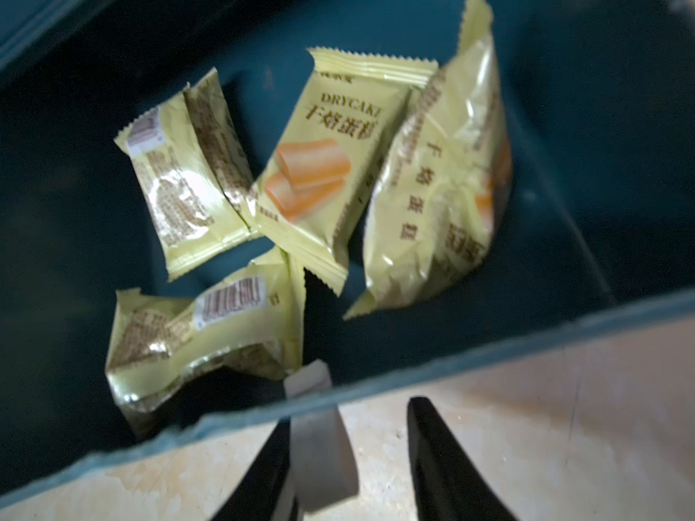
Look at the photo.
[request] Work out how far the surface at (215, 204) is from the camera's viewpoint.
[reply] 0.120 m
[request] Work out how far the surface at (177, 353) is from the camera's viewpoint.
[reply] 0.105 m
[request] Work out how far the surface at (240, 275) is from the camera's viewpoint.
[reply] 0.110 m
